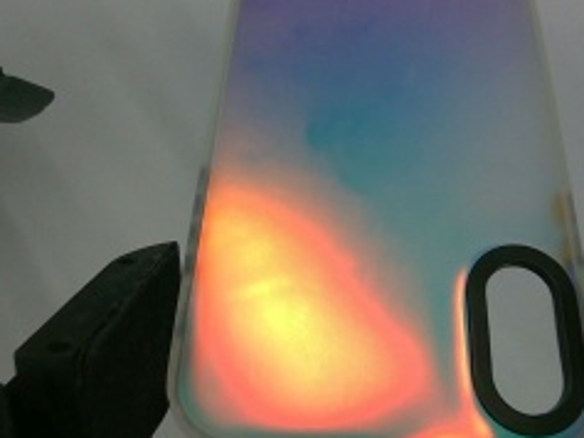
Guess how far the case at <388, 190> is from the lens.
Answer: 3 in.
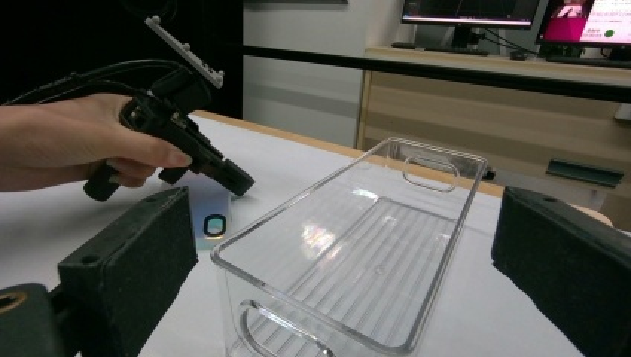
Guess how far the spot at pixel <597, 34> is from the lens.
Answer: 51 in.
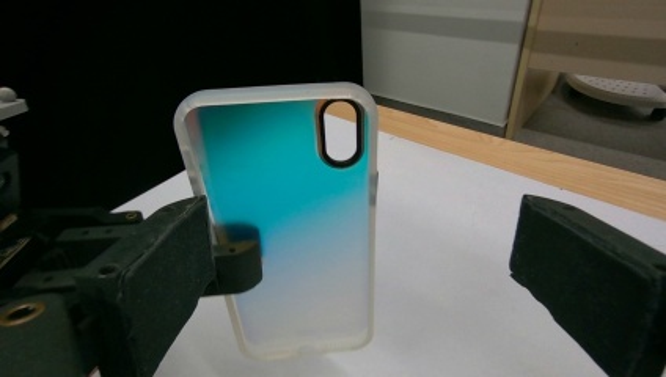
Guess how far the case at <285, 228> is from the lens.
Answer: 6 in.
